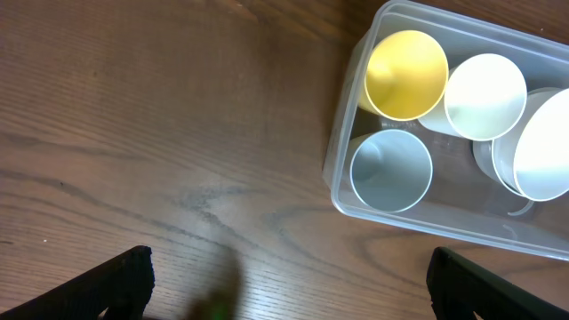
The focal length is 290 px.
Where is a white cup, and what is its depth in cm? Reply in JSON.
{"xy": [388, 167], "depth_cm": 32.5}
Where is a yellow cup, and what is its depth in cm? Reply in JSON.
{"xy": [407, 67], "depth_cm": 29.0}
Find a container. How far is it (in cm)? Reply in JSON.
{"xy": [468, 210], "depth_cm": 36.4}
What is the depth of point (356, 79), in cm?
24.7
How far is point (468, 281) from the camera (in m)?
0.07
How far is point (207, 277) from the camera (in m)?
0.35
